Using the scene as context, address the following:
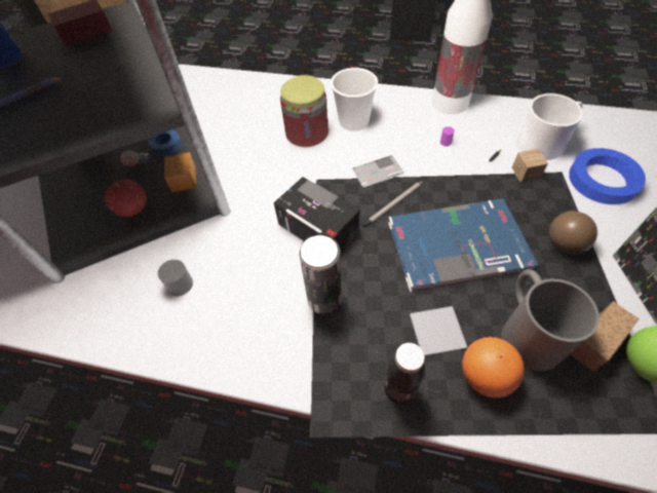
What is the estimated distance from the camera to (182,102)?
0.568 m

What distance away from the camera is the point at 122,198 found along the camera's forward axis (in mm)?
710

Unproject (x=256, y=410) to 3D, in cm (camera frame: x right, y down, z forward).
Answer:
(-20.9, 47.2, 124.8)

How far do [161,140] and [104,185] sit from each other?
0.461ft

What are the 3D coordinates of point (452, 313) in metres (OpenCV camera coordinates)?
(0.183, 0.099, 0.640)

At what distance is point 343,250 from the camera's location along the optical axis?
71.5 centimetres

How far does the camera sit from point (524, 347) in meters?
0.561

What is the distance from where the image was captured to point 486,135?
85.5 cm

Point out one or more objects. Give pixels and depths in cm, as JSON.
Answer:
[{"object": "mug", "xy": [552, 314], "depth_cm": 60.5}, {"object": "box", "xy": [316, 214], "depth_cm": 68.3}, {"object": "book", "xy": [460, 244], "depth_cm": 69.3}, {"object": "tile", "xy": [437, 331], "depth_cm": 62.6}]

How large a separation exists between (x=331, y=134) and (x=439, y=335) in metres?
0.464

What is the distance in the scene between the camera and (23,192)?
82.1 centimetres

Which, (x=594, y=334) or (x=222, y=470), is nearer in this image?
(x=594, y=334)

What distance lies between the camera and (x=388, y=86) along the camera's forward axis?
95.5 cm

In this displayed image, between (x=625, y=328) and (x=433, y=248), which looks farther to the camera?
(x=433, y=248)

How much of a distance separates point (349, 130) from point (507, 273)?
417 mm

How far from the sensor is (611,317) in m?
0.583

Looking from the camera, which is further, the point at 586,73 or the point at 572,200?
the point at 586,73

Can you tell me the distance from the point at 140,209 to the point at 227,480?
80.0 centimetres
